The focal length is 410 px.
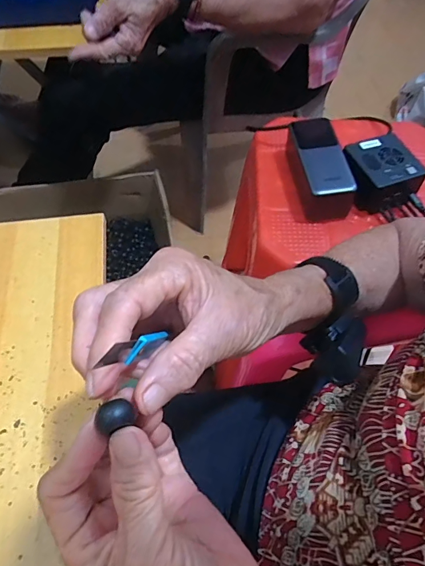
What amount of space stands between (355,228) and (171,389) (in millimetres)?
382

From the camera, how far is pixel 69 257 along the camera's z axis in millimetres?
437

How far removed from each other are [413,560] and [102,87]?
806 millimetres

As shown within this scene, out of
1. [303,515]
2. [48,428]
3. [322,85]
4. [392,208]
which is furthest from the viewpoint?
[322,85]

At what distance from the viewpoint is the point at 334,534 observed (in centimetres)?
27.8

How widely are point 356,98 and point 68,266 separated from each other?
1.398 meters

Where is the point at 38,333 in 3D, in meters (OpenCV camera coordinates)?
(-0.164, 0.047, 0.389)

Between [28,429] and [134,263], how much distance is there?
2.059ft

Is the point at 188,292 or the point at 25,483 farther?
the point at 25,483

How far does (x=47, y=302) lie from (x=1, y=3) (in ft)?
1.737

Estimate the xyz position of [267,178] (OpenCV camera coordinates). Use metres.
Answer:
(0.072, -0.138, 0.544)

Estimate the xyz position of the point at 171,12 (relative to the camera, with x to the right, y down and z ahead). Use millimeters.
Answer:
(-57, -376, 584)

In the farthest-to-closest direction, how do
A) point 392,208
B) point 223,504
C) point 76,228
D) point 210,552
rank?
1. point 392,208
2. point 76,228
3. point 223,504
4. point 210,552

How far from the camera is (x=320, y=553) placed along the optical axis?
27.6cm

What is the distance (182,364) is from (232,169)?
1108mm

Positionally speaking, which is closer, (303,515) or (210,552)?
(210,552)

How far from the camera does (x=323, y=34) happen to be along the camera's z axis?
0.693m

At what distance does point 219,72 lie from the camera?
0.750 meters

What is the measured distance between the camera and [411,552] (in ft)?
0.742

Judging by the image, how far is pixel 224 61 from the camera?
0.725 m

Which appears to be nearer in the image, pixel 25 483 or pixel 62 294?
pixel 25 483

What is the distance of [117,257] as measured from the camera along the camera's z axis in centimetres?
93.1

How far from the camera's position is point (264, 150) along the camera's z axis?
577mm
